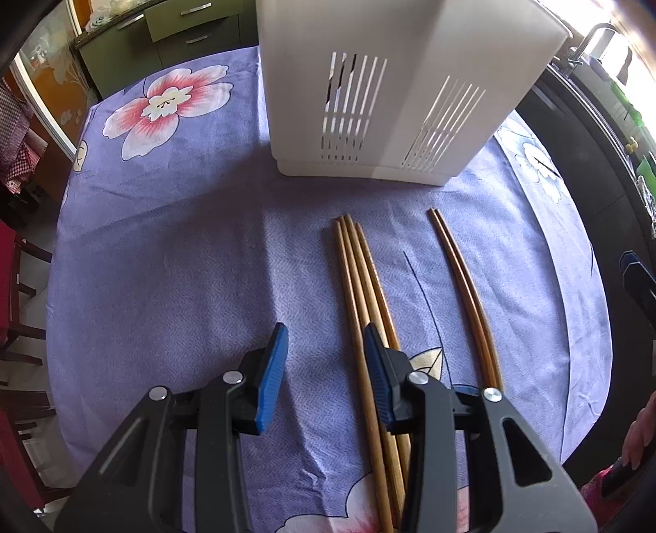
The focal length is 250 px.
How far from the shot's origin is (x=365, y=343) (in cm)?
11.2

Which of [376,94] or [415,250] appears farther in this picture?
[415,250]

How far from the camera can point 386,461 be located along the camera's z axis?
11.3 cm

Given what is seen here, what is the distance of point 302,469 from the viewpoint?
10.9cm

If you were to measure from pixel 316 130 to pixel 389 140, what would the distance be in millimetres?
41

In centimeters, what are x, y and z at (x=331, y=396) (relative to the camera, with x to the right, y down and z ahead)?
(0.3, 7.0, 12.5)

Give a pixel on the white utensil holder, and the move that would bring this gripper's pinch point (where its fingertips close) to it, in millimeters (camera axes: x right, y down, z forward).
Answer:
(394,94), offset (33, -117, -35)

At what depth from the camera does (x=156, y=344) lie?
0.399 ft

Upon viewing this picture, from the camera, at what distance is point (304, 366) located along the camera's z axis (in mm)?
129

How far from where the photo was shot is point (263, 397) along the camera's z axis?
7.1 cm

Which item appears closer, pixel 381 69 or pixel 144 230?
pixel 381 69

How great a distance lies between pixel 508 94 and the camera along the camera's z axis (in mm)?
79

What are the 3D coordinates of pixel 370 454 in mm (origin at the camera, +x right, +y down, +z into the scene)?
(26, 106, 114)

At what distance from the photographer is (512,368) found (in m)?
0.14

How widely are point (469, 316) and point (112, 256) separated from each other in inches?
9.94

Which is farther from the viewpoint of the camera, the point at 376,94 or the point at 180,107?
the point at 180,107

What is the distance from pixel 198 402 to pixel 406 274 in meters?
0.13

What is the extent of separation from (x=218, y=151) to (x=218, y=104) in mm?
71
